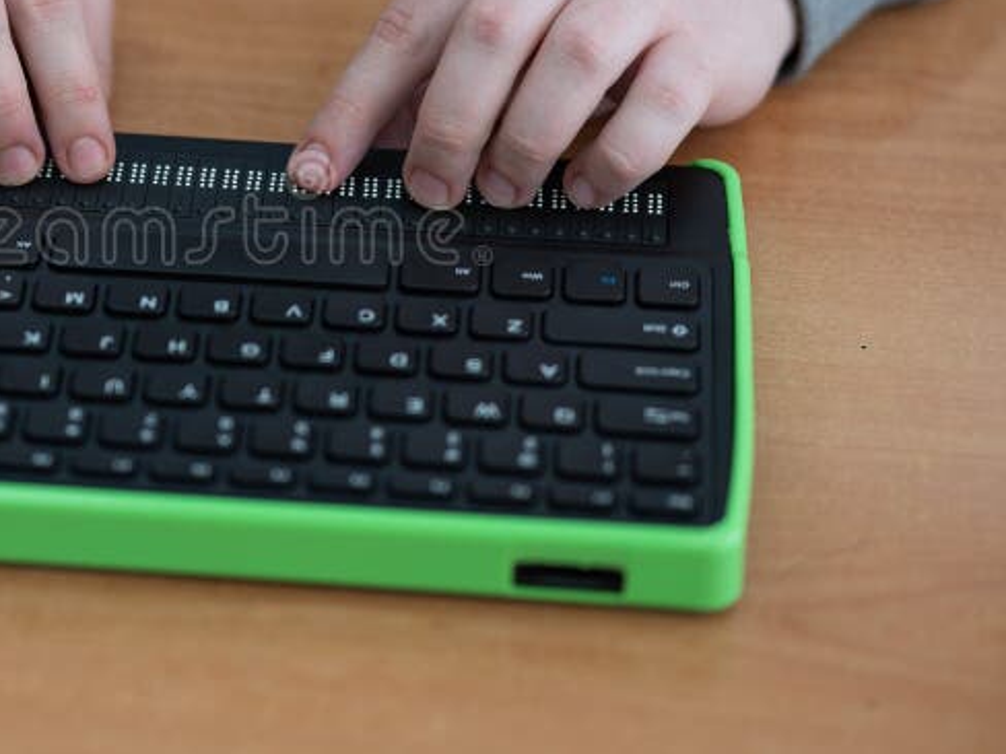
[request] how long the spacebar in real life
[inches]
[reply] About 4 in, I think.
